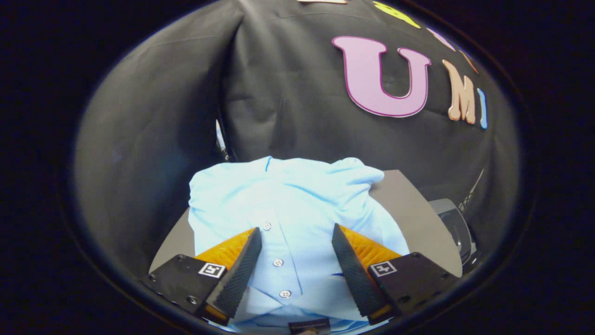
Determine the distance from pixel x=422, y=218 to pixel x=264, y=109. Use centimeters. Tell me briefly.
Straight line: 42.1 cm.
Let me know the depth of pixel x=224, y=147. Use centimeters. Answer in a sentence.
That's 37.5 cm.
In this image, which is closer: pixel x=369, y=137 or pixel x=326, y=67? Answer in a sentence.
The nearer one is pixel x=326, y=67.
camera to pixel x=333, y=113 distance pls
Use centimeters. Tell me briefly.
Approximately 36.9 cm.
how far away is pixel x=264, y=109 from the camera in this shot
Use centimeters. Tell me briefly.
Estimated at 35.6 cm.
